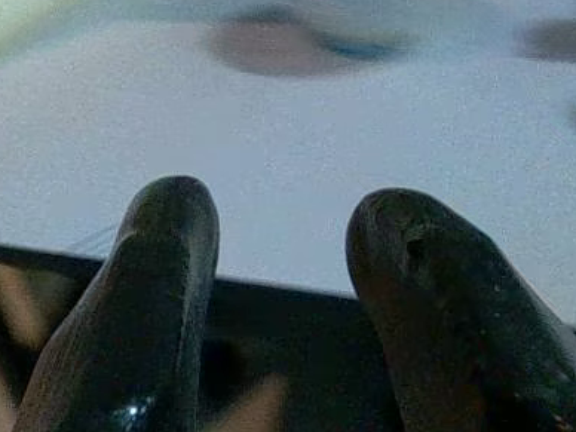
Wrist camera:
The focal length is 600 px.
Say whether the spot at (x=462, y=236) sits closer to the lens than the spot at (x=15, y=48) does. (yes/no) yes
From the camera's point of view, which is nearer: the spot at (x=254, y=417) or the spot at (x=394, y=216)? the spot at (x=394, y=216)
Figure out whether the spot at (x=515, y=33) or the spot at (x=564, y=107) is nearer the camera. the spot at (x=564, y=107)
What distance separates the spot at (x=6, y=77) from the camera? 45.0 cm
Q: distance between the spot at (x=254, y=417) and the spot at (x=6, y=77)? 67.5 cm
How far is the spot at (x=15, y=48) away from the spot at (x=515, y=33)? 41.2 cm
